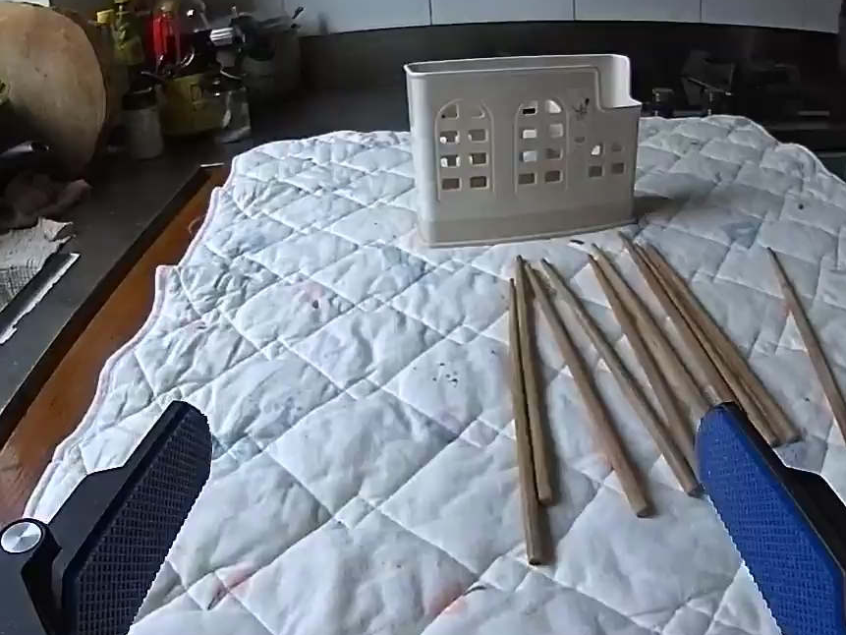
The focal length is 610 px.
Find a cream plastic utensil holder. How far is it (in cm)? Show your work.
Position in the image: (527, 149)
Endpoints: (520, 57), (531, 238)
Span in pixels = sqrt((531 - 520)^2 + (238 - 57)^2) = 181 px
Actual span ≈ 14.9 cm
Distance from the camera = focal length * actual span / span in pixels = 610 * 14.9 / 181 = 50.2 cm
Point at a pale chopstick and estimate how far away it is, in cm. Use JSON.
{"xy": [794, 305], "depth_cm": 38.7}
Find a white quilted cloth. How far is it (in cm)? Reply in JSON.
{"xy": [347, 628], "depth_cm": 19.9}
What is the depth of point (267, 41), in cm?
106.2
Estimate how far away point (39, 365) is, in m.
0.394
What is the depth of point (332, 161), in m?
0.731
